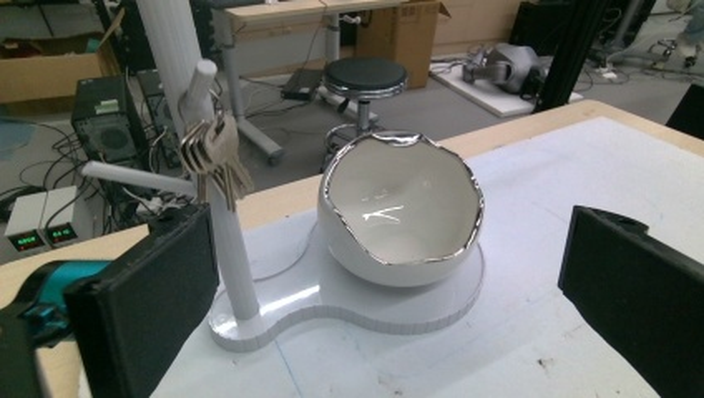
<question>Which object lies further away from the lens, the white egg-shaped bowl or the tall post?</question>
<answer>The white egg-shaped bowl.</answer>
<question>With the gripper opened to 21 centimetres, will the white egg-shaped bowl fit between the fingers?</question>
<answer>Yes.</answer>
<question>Distance, the white egg-shaped bowl located at (399, 216) to the tall post located at (231, 249)?</question>
<answer>17.0 centimetres.</answer>
